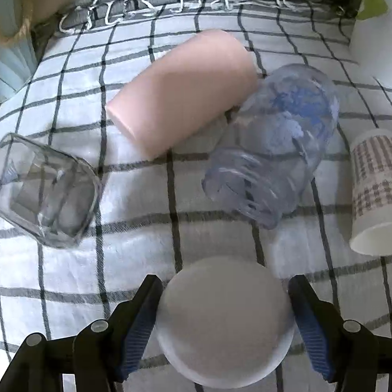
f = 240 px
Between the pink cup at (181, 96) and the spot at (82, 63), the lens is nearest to the pink cup at (181, 96).
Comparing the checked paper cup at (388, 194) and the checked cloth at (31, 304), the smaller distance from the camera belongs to the checked paper cup.
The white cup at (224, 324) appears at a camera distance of 8.6cm.
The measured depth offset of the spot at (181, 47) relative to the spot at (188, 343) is 7.7cm.
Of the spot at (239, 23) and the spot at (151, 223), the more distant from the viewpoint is the spot at (239, 23).
